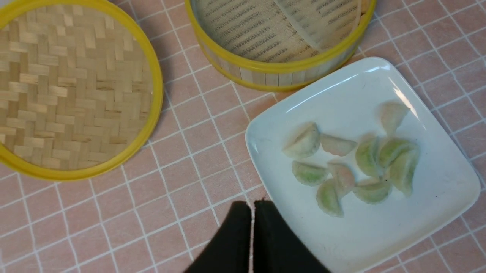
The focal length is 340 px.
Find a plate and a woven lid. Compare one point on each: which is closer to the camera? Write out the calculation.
Plate: at (351, 242), depth ~ 42.8 cm
Woven lid: at (76, 75), depth ~ 49.3 cm
Comparison: 42.8 < 49.3
Closer to the camera: plate
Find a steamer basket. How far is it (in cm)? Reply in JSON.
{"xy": [275, 77], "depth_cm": 45.1}
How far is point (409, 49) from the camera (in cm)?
50.0
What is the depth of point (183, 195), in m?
0.465
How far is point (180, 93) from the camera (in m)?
0.505
